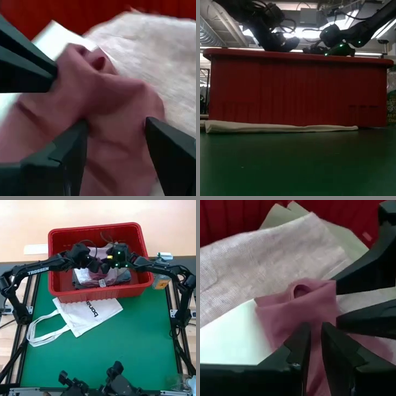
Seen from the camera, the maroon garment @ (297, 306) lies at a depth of 11.9 centimeters.
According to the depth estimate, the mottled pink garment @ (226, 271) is 15.4 centimeters from the camera.
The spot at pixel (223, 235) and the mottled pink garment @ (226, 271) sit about 16.7 centimeters from each other.
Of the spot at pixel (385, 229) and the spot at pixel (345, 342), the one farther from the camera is the spot at pixel (385, 229).
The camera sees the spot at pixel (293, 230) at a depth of 19.2 centimeters.
